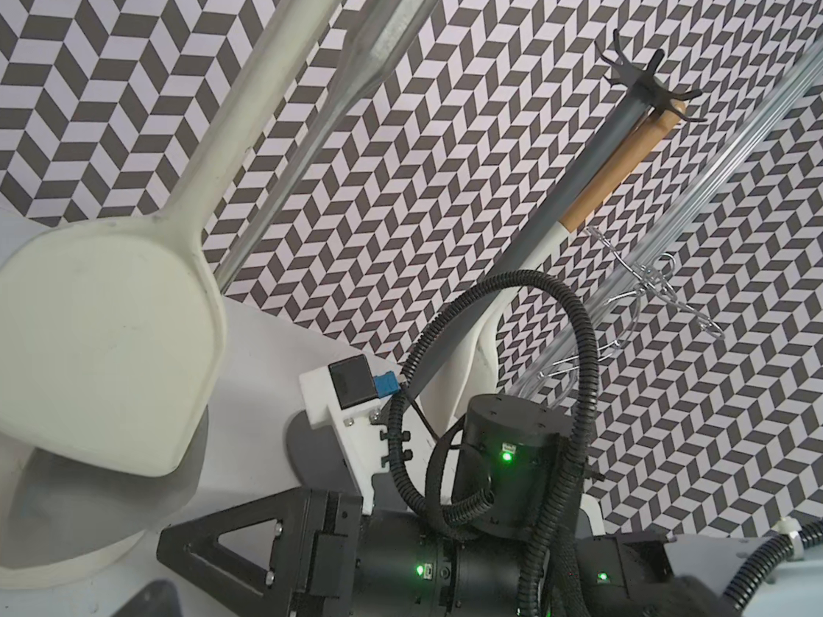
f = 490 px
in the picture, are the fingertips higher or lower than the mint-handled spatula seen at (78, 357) The fingertips are lower in the picture.
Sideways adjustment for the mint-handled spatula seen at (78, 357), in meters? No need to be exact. The lateral shift required before the jaws line up with the mint-handled spatula seen at (78, 357) is 0.13 m left.
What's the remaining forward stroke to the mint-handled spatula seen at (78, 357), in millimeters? In the gripper's forward direction, the gap from the tips to the mint-handled spatula seen at (78, 357) measures 108 mm.
